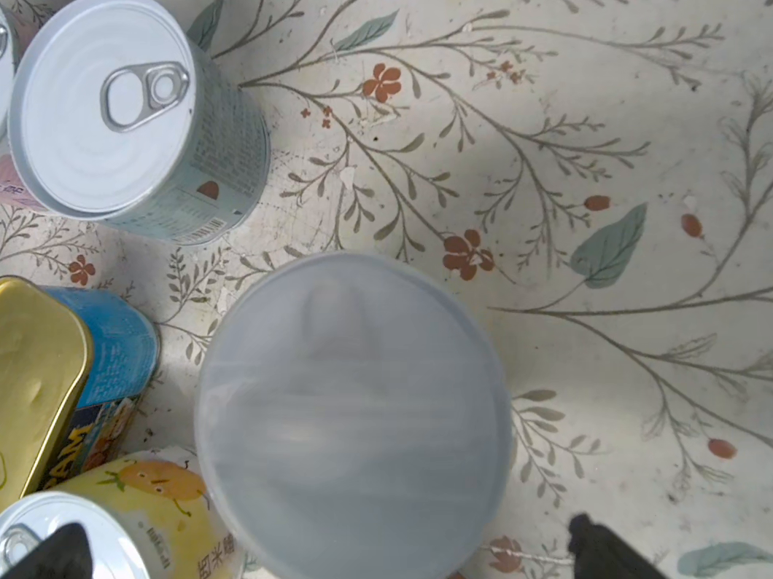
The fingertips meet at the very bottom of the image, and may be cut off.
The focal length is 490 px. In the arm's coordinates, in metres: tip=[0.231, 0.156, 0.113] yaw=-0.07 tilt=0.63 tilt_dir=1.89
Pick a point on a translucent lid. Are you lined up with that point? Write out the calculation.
Translucent lid: pixel (354, 427)
Where the gripper would land, going straight down: (350, 518)
Error right in the picture ≈ 0.001 m
Error up in the picture ≈ 0.019 m
Picture right, in the arm's axes = (cos(yaw), sin(yaw)) = (cos(-0.07), sin(-0.07)) = (0.998, -0.070)
Picture up, in the arm's axes = (-sin(yaw), cos(yaw)) = (0.070, 0.998)
Move = error right * picture right + error up * picture up = 0.001 * (0.998, -0.070) + 0.019 * (0.070, 0.998) = (0.002, 0.019) m
Goal = tip + move = (0.231, 0.156) + (0.002, 0.019) = (0.233, 0.175) m
Distance to move = sqrt(0.002^2 + 0.019^2) = 0.019 m
Lined up (within 0.02 m)? 0.019 < 0.02, so yes
